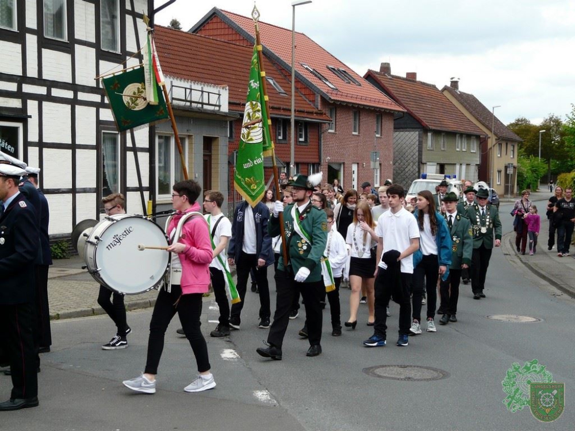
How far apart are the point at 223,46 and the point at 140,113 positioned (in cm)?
2683

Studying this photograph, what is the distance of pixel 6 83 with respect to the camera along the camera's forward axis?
1577cm

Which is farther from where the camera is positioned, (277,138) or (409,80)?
(409,80)

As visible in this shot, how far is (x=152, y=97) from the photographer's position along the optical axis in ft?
30.1

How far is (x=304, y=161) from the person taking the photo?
38.3 m

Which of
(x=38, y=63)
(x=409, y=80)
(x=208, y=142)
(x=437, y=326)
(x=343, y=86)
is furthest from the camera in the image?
(x=409, y=80)

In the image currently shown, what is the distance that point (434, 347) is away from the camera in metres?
8.62

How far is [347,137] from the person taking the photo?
42.3 m

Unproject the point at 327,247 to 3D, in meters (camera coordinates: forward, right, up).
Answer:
(10.32, 0.54, -0.44)

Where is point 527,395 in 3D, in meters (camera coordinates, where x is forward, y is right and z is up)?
(6.62, 2.09, -1.57)

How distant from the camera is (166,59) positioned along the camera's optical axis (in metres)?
30.0

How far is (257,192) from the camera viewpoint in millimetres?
8219

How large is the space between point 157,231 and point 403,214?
3390 millimetres

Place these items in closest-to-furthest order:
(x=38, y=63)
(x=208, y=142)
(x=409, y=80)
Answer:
(x=38, y=63), (x=208, y=142), (x=409, y=80)

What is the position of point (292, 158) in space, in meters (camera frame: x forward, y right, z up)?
(28.50, 0.18, 2.14)

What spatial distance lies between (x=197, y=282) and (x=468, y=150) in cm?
6072

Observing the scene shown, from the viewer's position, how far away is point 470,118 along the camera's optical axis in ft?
225

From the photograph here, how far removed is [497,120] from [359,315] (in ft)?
219

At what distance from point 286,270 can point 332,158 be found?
33086 millimetres

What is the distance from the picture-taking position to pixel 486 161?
7138 centimetres

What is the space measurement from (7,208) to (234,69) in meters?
29.3

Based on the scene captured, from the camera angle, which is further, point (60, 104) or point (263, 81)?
point (60, 104)
